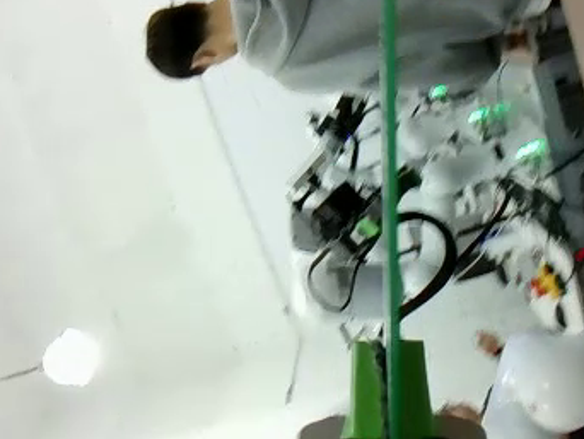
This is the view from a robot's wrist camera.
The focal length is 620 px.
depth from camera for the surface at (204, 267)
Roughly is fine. 536 centimeters
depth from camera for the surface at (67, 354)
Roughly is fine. 332 centimeters
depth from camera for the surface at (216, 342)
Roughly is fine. 561 centimeters
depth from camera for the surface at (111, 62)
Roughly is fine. 469 centimeters
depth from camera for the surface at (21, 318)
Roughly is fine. 523 centimeters
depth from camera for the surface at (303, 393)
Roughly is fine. 487 centimeters
